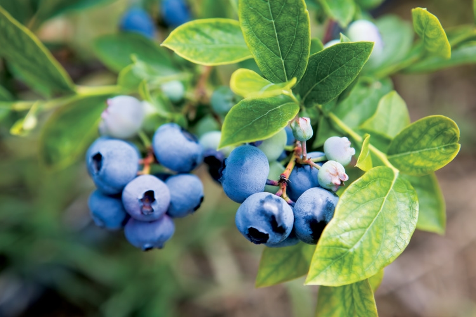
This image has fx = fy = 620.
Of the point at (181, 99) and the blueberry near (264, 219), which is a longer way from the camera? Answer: the point at (181, 99)
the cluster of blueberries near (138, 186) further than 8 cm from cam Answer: yes
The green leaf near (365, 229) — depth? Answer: approximately 15.9 cm
